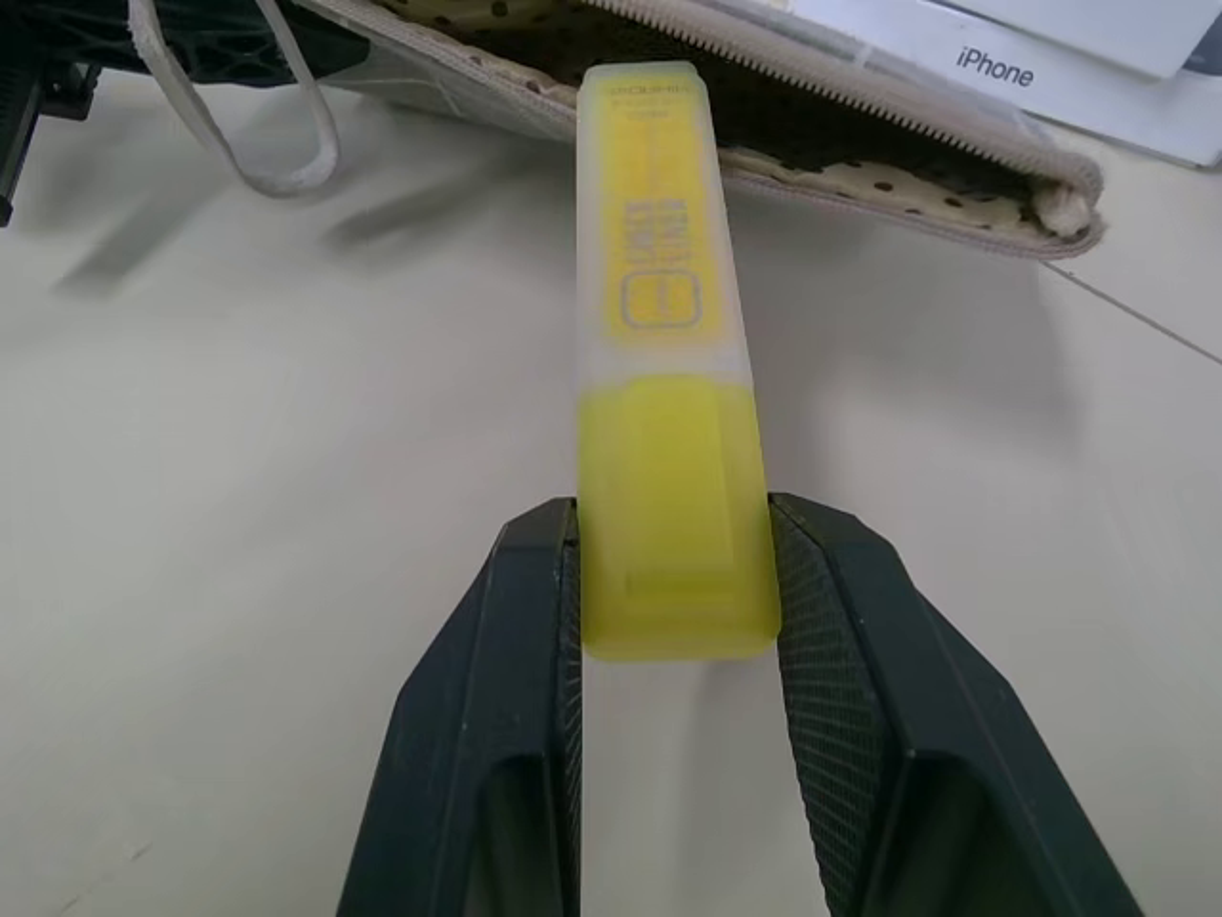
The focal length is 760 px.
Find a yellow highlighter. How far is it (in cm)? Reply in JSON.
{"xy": [673, 491], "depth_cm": 9.2}
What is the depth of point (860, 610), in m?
0.068
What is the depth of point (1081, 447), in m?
0.191
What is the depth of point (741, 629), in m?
0.086
